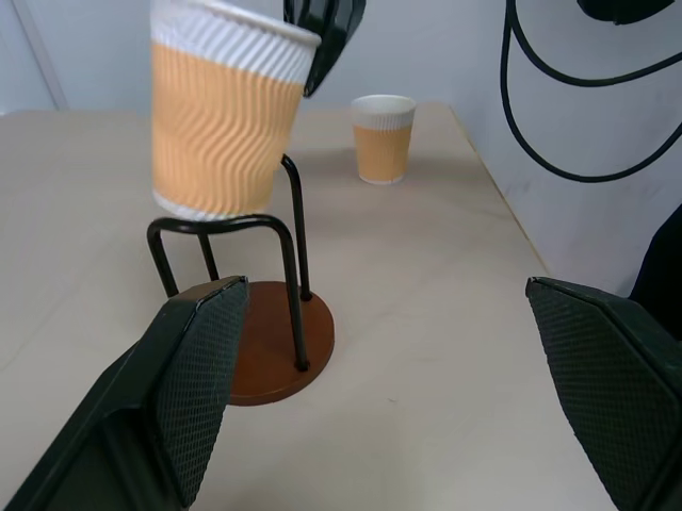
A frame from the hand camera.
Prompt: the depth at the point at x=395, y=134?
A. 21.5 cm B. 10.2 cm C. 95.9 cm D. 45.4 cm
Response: D

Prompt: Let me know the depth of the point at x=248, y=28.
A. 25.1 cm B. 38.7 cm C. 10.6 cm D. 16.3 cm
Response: D

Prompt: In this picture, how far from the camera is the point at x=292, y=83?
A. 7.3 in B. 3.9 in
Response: A

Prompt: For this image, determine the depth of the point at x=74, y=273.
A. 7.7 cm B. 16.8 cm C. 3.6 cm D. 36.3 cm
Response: D

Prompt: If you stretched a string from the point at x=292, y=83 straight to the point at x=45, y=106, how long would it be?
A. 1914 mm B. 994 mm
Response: B

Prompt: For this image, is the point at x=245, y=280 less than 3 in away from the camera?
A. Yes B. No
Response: B

